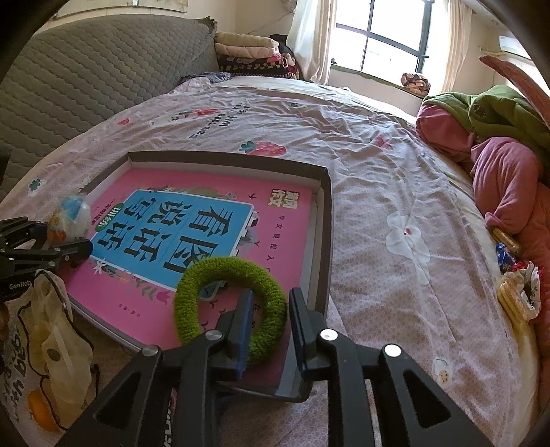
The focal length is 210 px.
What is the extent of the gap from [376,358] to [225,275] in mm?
102

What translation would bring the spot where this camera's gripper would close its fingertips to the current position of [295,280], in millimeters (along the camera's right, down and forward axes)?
(16, -7, 26)

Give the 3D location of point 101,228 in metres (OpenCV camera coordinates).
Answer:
(-0.195, -0.014, 0.181)

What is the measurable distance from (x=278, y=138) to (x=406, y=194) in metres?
0.237

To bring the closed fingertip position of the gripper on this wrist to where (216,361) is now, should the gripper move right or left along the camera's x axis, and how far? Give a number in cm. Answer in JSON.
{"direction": "left", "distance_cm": 2.1}

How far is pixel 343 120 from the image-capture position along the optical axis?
457 millimetres

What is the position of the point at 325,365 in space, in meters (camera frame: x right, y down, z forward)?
(0.018, 0.043, 0.063)

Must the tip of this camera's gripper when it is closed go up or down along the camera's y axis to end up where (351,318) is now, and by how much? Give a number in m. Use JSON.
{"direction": "down", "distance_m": 0.021}

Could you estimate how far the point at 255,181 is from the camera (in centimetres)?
24.3

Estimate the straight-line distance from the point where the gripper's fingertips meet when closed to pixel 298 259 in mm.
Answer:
50

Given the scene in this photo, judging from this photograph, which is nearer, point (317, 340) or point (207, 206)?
point (317, 340)

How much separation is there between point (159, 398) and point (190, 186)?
0.754 feet

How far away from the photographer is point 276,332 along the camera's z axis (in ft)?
0.354

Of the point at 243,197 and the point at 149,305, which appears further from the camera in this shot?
the point at 243,197

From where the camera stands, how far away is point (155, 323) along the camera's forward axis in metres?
0.123

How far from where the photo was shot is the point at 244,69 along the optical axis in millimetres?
1283

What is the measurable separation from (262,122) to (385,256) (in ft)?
1.236

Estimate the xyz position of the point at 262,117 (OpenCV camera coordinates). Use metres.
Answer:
(-0.023, -0.286, 0.428)

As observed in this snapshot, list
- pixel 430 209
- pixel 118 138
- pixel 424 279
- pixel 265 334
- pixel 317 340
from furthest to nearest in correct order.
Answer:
pixel 118 138, pixel 430 209, pixel 424 279, pixel 265 334, pixel 317 340

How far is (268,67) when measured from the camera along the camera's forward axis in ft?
4.175

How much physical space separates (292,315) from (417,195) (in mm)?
301

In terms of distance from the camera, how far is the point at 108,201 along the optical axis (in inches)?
8.38

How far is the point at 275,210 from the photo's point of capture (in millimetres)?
210

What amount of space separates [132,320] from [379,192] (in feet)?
1.023

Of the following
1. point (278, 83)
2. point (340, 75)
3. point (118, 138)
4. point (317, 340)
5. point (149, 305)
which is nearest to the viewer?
point (317, 340)

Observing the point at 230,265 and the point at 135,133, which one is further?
the point at 135,133

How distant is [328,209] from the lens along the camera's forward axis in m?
0.179
